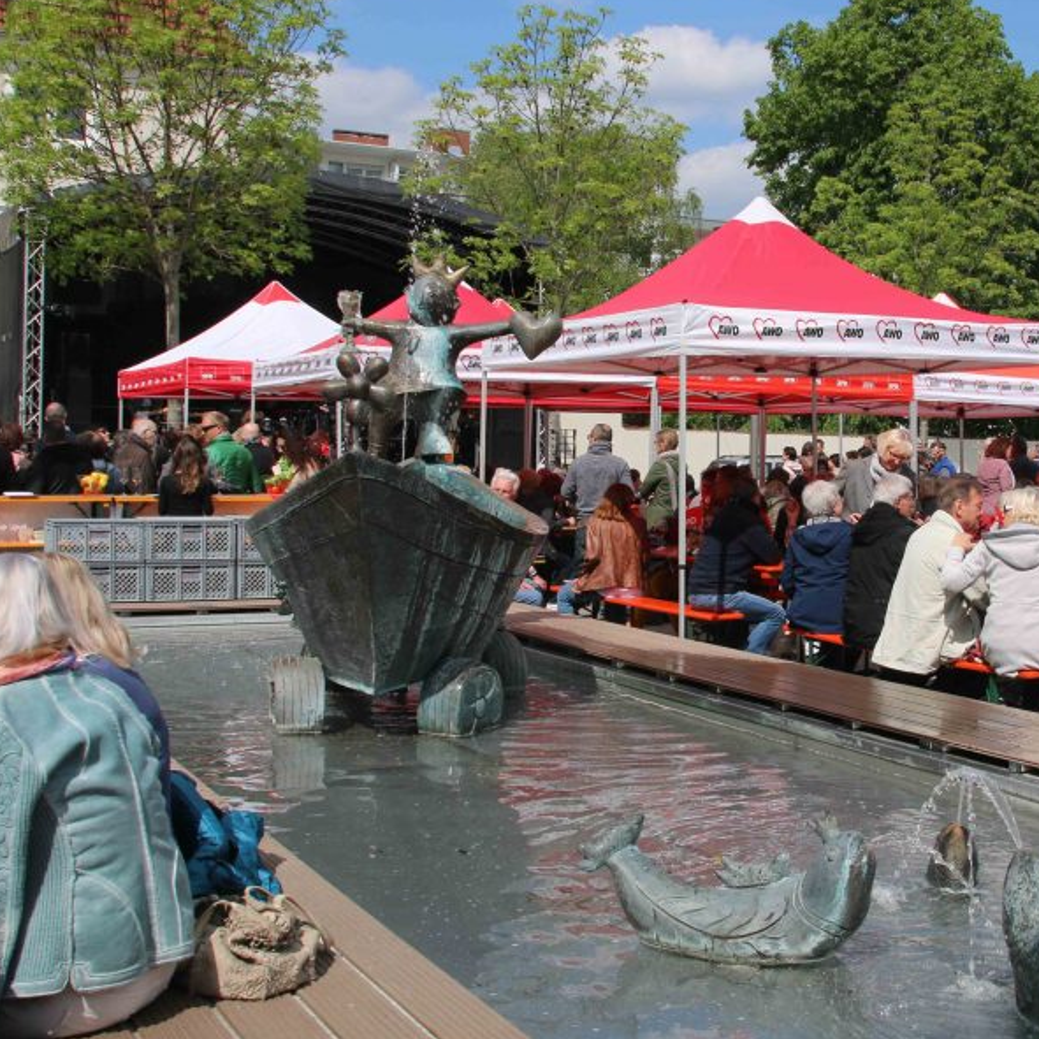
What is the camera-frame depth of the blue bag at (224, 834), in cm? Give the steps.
Edge pixels: (180, 769), (213, 899)
True size across the line of sight ≈ 31.7 cm
Size in the image = √((213 − 180)² + (899 − 769)²) = 134 px
Focal length ≈ 1560 px
Distance from the camera = focal length × true size / size in the image = 1560 × 31.7 / 134 = 369.0 cm
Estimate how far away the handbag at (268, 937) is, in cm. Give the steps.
Edge pixels: (193, 953), (332, 953)
True size across the line of sight ≈ 29.3 cm
Size in the image = 332 − 193 = 139 px
Distance from the camera = focal length × true size / size in the image = 1560 × 29.3 / 139 = 328.8 cm
